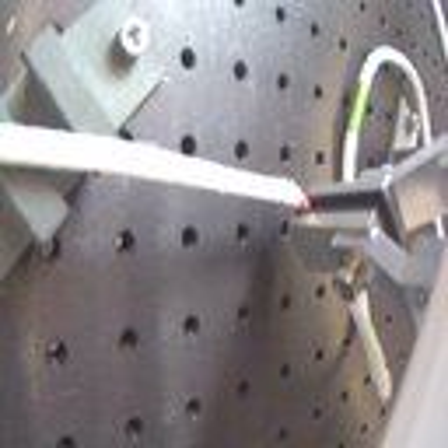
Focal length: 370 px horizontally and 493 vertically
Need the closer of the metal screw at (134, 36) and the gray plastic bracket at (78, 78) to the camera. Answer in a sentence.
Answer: The gray plastic bracket sits closer.
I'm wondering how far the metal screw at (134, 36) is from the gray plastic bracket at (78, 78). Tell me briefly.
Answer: 1.5 in or so.
